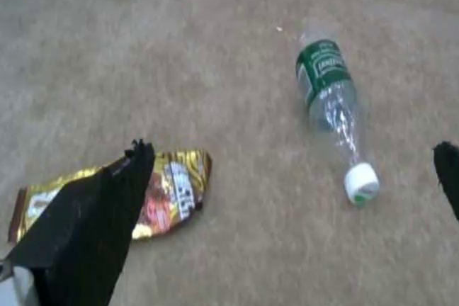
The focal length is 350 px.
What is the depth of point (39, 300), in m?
0.070
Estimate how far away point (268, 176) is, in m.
0.377
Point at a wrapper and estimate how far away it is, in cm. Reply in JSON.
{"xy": [180, 176], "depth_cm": 35.0}
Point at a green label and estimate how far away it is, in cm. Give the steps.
Position in the image: (321, 68)
Opposite edges: (297, 80), (344, 61)
Span in the image = √((344 − 297)² + (80 − 61)²) = 51 px
Physical span ≈ 5.4 cm
Depth = focal length × physical span ÷ span in the image = 350 × 5.4 ÷ 51 = 37.1 cm
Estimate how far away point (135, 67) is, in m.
0.485
